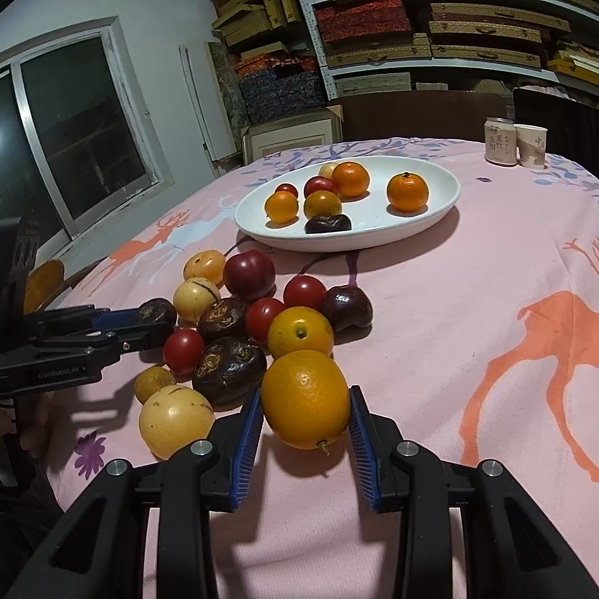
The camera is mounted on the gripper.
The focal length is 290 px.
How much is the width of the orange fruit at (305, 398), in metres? approximately 0.034 m
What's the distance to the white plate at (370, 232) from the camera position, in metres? approximately 0.208 m
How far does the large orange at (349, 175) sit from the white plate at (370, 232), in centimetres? approximately 14.4 cm
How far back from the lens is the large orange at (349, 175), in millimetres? approximately 307 mm
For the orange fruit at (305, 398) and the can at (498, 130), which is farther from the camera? the can
